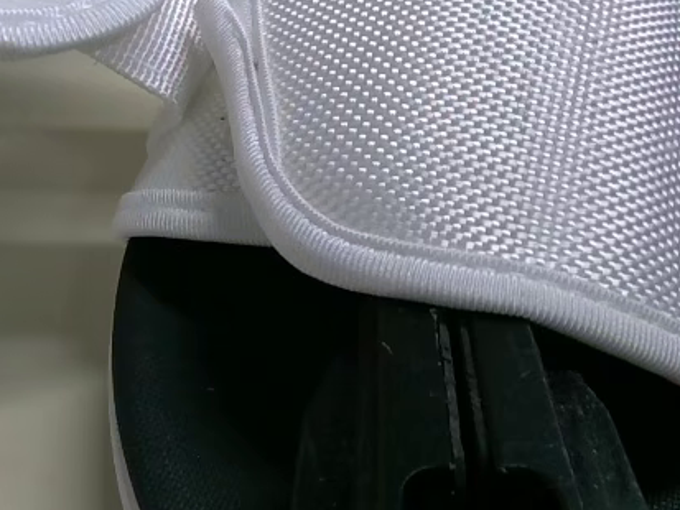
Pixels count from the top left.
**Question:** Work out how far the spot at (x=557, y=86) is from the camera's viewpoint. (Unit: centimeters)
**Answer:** Approximately 8.7 centimeters.

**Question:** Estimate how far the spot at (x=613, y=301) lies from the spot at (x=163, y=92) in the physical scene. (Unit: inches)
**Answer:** Around 3.0 inches.

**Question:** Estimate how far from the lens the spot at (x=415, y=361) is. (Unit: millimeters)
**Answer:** 65 millimeters.

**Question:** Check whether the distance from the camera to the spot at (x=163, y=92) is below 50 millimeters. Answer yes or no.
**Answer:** No.

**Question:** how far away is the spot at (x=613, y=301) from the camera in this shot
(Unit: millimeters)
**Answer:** I'd estimate 74 millimeters.

